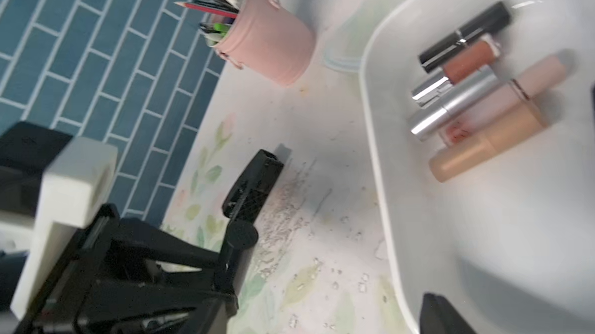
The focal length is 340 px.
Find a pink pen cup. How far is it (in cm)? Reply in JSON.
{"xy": [267, 42], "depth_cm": 43.4}
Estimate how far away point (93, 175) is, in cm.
14.6
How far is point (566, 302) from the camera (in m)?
0.198
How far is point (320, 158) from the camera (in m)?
0.396
